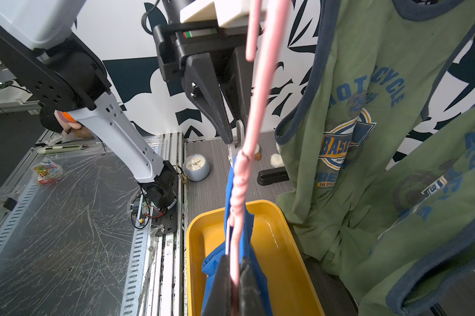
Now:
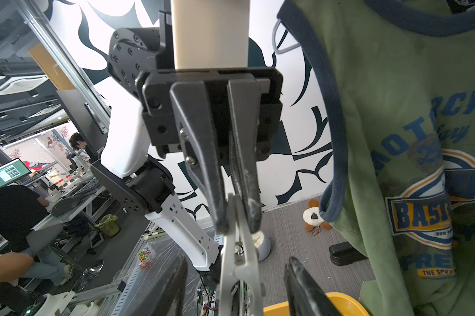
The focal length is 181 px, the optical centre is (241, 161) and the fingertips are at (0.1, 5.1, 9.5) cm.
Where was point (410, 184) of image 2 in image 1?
[339, 124]
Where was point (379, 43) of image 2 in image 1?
[373, 0]
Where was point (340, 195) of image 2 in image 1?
[297, 123]
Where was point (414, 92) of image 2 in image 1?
[372, 54]
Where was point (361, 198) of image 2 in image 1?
[312, 127]
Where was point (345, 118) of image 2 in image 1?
[328, 56]
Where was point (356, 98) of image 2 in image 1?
[339, 43]
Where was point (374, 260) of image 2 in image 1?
[302, 172]
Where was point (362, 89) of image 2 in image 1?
[345, 36]
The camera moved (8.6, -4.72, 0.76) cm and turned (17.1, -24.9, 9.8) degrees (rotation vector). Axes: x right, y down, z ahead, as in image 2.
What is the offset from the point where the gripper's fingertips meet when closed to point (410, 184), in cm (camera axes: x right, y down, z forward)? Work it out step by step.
Match in image 1: (339, 124)
Lens distortion: small
Corrected for the turn = (339, 124) rotated by (-17.1, 24.9, -9.8) degrees = (468, 144)
Disparity in x = 468 − 410 = 58 px
Pixels from centre = 468 − 241 = 227 px
Depth = (focal length × move right − pixels from centre × move ahead) ÷ disparity = (181 × 8.6 − 227 × 0.76) ÷ 58 = (1556.6 − 172.52) ÷ 58 = 1384.08 ÷ 58 = 23.9 cm
Right of the camera ≈ 22.5 cm
Down from the camera ≈ 2.9 cm
From the fingertips = (right, down, depth) − fingertips = (22.5, 2.9, 23.9) − (0.1, 5.1, 9.5) = (22.4, -2.2, 14.4) cm
Would the fingertips close on that exact spot? no
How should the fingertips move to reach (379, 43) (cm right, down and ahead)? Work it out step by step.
Match in image 1: (373, 0)
Lens distortion: small, but non-square pixels can throw off triangulation
Depth ≈ 18.1 cm
Right of the camera ≈ 13.9 cm
Down from the camera ≈ -11.1 cm
From the fingertips = (right, down, depth) − fingertips = (13.9, -11.1, 18.1) − (0.1, 5.1, 9.5) = (13.8, -16.2, 8.6) cm
Would the fingertips close on that exact spot? no
